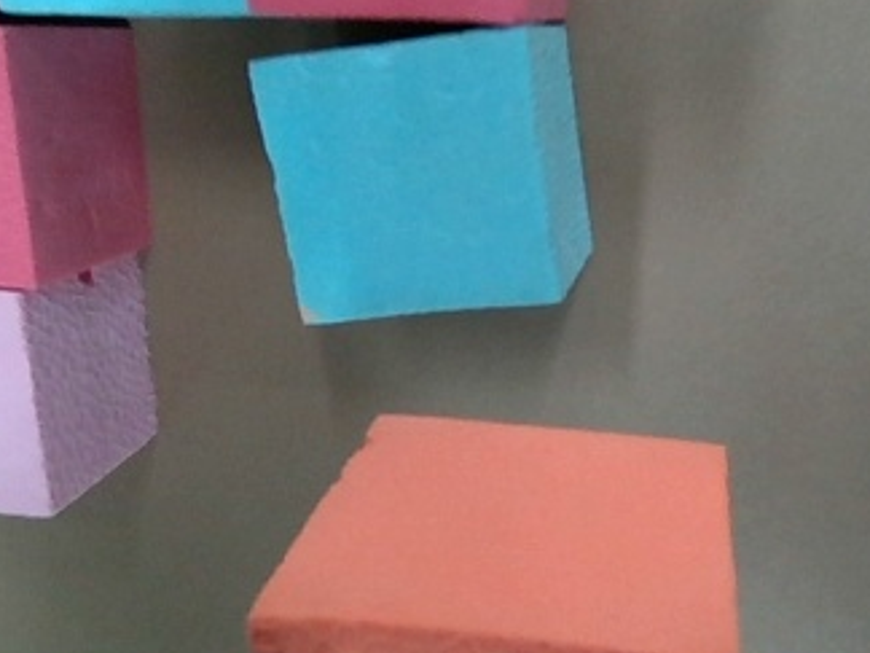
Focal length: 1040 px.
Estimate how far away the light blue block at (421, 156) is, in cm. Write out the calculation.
Actual size: about 5.7 cm
Endpoints: (407, 42), (441, 311)
Size in the image = sqrt((441 - 407)^2 + (311 - 42)^2) = 271 px
Depth = focal length * actual size / size in the image = 1040 * 5.7 / 271 = 21.9 cm
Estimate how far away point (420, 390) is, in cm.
30.0
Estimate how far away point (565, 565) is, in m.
0.143
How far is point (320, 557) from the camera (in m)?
0.141
